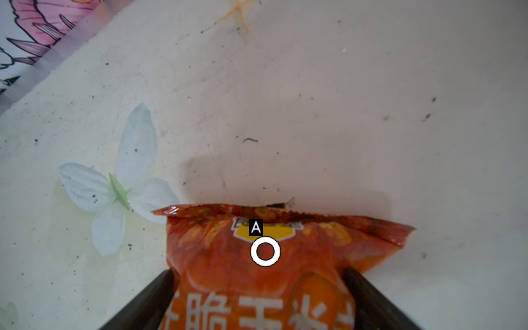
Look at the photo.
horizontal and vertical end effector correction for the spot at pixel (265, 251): Right 0.4 cm; up 3.1 cm
